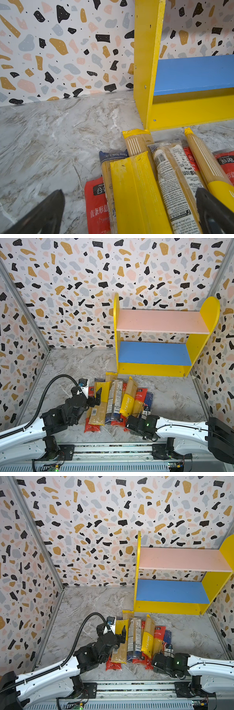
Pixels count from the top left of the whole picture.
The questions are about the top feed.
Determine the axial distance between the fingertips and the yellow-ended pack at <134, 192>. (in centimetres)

9.8

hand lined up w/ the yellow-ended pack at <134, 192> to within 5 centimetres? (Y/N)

N

